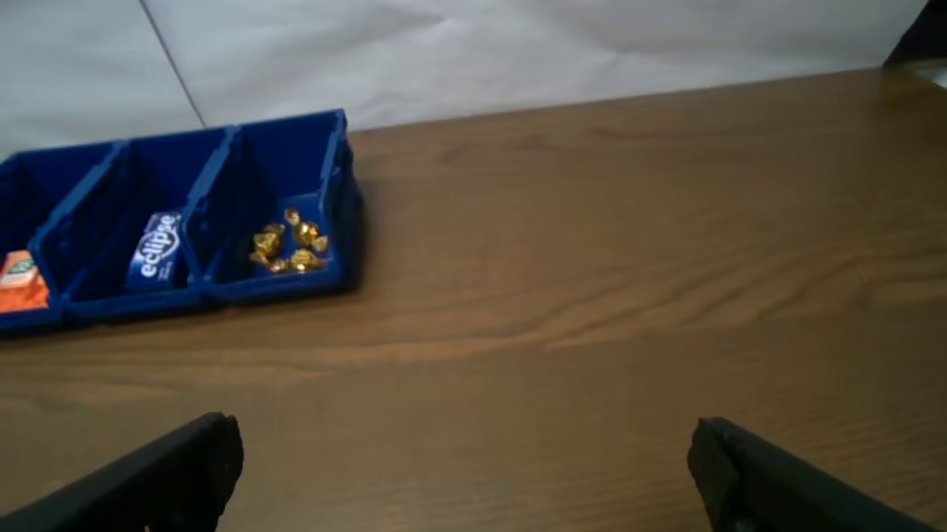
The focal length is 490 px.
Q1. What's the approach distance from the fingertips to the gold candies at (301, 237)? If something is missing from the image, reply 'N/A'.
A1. roughly 30.0 centimetres

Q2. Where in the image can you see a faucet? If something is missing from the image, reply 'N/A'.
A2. N/A

